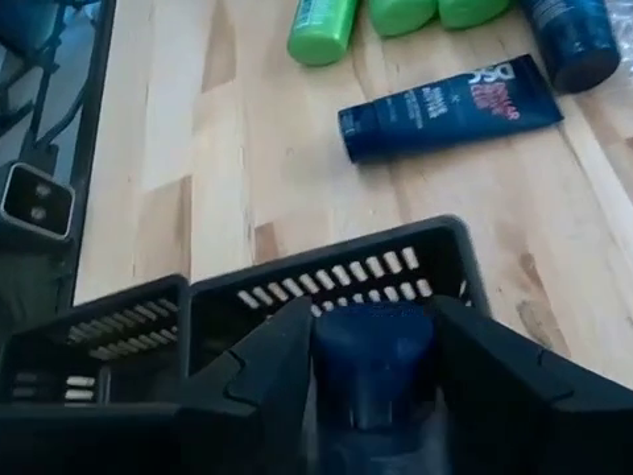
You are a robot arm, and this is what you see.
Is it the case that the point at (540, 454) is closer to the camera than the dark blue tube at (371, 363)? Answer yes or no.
yes
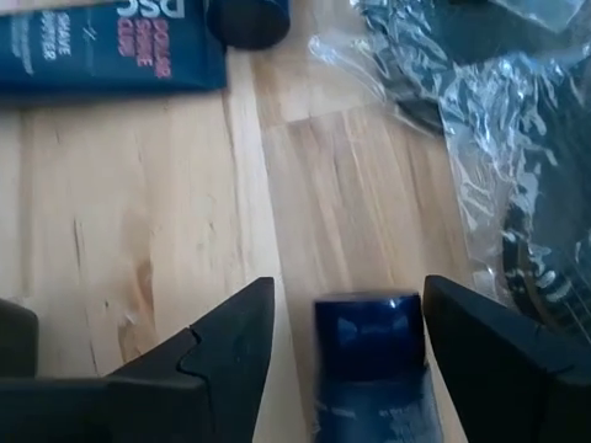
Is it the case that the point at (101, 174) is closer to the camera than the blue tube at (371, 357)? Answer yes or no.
no
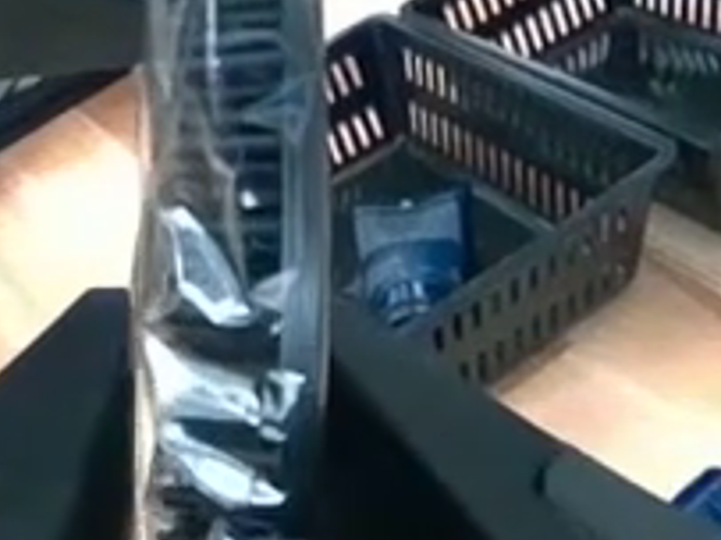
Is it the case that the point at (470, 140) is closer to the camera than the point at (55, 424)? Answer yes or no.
no
